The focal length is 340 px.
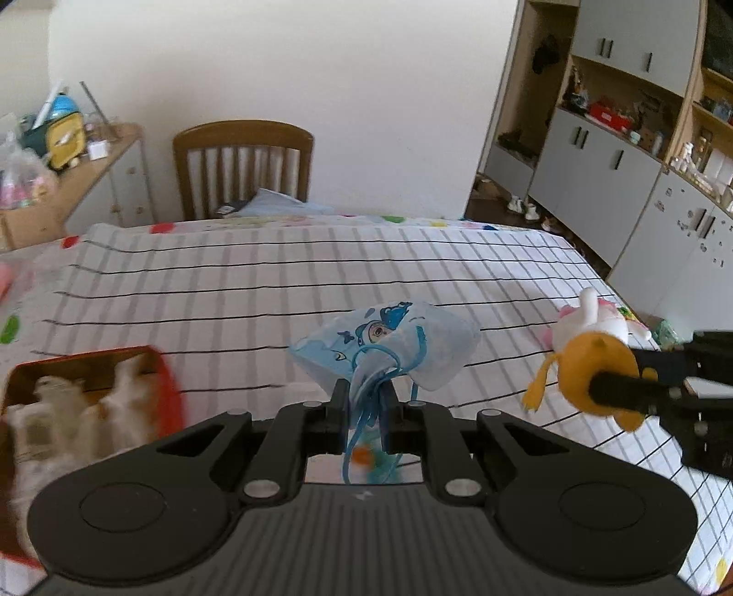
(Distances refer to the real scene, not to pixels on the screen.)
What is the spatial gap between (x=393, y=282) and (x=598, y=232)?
7.027ft

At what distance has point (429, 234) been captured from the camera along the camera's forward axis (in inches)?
21.63

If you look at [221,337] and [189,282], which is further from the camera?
[189,282]

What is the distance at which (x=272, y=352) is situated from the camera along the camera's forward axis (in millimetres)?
338

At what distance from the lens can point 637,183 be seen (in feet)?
4.88

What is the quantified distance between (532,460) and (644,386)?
0.12m

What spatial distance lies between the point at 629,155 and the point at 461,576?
7.828 feet

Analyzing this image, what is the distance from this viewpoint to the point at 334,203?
1.25 metres

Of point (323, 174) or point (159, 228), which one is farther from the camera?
point (323, 174)

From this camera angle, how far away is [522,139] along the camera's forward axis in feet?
8.34

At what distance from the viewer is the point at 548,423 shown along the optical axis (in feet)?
1.02

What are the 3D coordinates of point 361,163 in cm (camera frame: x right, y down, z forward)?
(-0.6, -51.4, 116.8)

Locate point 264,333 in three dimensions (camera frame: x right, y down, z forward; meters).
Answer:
(-0.105, 0.030, 0.355)

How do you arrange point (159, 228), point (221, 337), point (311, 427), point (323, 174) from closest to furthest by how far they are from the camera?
1. point (311, 427)
2. point (221, 337)
3. point (159, 228)
4. point (323, 174)

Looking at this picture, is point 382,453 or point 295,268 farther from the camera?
point 295,268

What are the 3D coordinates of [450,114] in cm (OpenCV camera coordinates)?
(32.5, -71.1, 111.1)

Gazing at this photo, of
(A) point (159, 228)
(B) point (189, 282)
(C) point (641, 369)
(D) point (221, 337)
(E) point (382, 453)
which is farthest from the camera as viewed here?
(A) point (159, 228)

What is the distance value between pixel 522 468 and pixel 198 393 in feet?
0.98

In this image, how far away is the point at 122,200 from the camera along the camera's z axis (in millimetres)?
729

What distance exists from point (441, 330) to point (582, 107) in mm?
2642

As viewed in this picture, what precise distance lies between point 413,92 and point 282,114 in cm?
45.7

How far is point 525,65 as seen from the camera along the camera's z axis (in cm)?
222.0

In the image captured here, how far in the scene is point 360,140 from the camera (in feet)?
3.63
